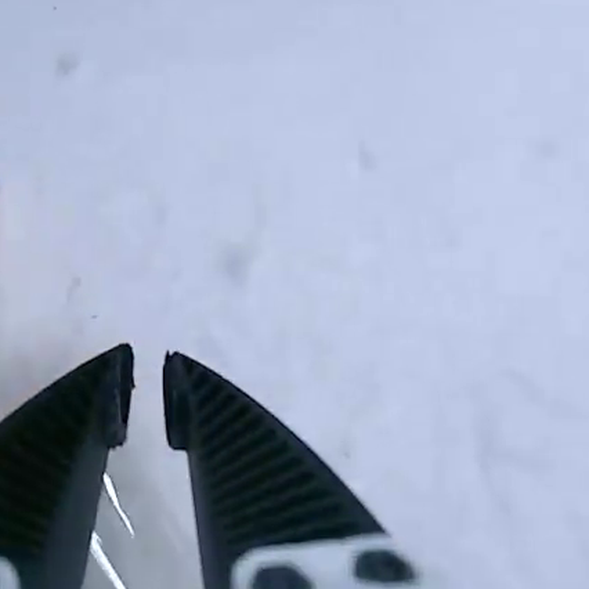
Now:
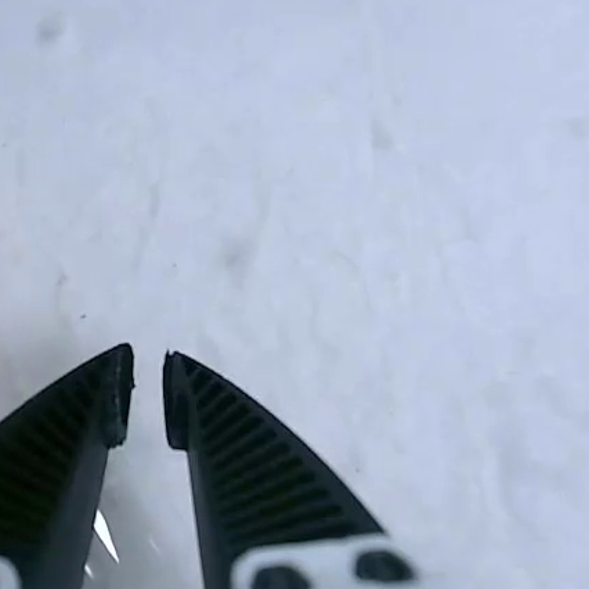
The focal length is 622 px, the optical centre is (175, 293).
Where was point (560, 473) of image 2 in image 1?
[530, 459]
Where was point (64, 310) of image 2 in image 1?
[76, 311]
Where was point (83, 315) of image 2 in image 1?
[94, 316]
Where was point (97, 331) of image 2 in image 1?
[106, 330]
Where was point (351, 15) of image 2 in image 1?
[343, 40]
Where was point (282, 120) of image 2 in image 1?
[278, 137]
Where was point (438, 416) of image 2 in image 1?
[418, 407]
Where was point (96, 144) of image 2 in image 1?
[106, 160]
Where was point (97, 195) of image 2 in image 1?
[107, 207]
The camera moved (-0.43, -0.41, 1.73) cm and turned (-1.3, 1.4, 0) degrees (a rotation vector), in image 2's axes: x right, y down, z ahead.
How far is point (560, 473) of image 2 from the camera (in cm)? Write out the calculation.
In image 1: (530, 459)
Lens distortion: small
Without the rotation = (530, 459) rotated by (1.3, -1.4, 0) degrees = (508, 442)
Shift in x = 508 - 560 = -52 px
Pixels from centre = 508 - 175 = 333 px
Depth = (focal length * move right - pixels from centre * move ahead) / shift = (622 * (-0.43) - 333 * 1.73) / (-52) = (-267.46 - 576.09) / (-52) = -843.55 / (-52) = 16.2 cm
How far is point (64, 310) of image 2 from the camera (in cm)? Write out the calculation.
In image 1: (76, 311)
Lens distortion: small
Without the rotation = (76, 311) rotated by (1.3, -1.4, 0) degrees = (60, 297)
Shift in y = 297 - 310 = -13 px
Pixels from centre = 297 - 293 = 4 px
Depth = (focal length * move down - pixels from centre * move ahead) / shift = (622 * (-0.41) - 4 * 1.73) / (-13) = (-255.02 - 6.92) / (-13) = -261.94 / (-13) = 20.1 cm
